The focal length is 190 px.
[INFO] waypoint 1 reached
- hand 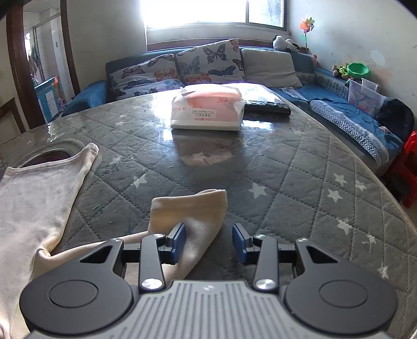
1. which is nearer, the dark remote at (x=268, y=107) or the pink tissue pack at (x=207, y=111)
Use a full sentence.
Out of the dark remote at (x=268, y=107) and the pink tissue pack at (x=207, y=111), closest to the camera is the pink tissue pack.
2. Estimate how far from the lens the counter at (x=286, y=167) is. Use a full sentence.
The camera is separated from the counter at (x=286, y=167) by 25.1 centimeters.
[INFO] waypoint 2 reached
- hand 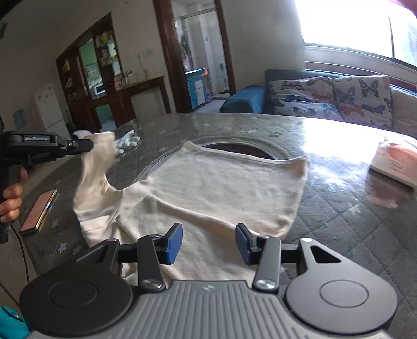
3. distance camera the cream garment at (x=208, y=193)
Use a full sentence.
The estimated depth of the cream garment at (x=208, y=193) from the camera is 31.3 centimeters.
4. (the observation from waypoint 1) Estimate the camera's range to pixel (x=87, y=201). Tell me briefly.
The camera is separated from pixel (x=87, y=201) by 21.2 centimeters.
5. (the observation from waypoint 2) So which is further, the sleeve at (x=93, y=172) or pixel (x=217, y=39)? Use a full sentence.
Given the sleeve at (x=93, y=172) and pixel (x=217, y=39), the farther one from the lens is pixel (x=217, y=39).
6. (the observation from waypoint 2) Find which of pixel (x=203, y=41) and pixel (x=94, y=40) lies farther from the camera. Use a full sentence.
Comparing pixel (x=203, y=41) with pixel (x=94, y=40), the object at greater depth is pixel (x=203, y=41).
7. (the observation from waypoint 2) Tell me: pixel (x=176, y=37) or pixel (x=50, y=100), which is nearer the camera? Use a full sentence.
Of the two, pixel (x=176, y=37) and pixel (x=50, y=100), the one nearest the camera is pixel (x=176, y=37).
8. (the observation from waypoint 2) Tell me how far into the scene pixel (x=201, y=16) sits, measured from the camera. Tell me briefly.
Pixel (x=201, y=16) has a depth from the camera of 307.8 centimeters.
